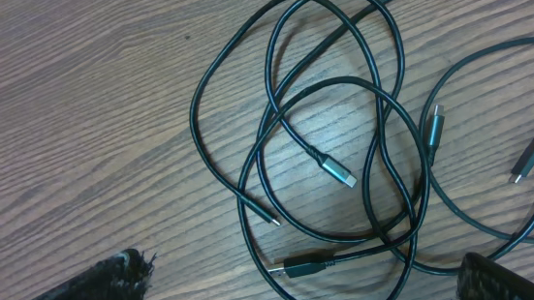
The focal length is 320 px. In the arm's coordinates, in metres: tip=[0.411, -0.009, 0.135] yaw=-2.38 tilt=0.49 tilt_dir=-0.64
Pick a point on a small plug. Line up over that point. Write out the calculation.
Small plug: at (530, 155)
Spot straight below the gripper: (324, 208)
Offset right in the picture ≈ 0.143 m
Offset up in the picture ≈ 0.040 m
Picture right, in the arm's axes = (cos(yaw), sin(yaw)) = (cos(-2.38), sin(-2.38)) = (-0.724, -0.690)
Picture up, in the arm's axes = (-sin(yaw), cos(yaw)) = (0.690, -0.724)
Move = offset right * picture right + offset up * picture up = 0.143 * (-0.724, -0.690) + 0.040 * (0.690, -0.724) = (-0.076, -0.128) m
Goal = tip + move = (0.411, -0.009) + (-0.076, -0.128) = (0.335, -0.137) m
Distance to move = sqrt((-0.076)^2 + (-0.128)^2) = 0.149 m
Lined up to begin with (within 0.02 m)? 0.149 >= 0.02, so no
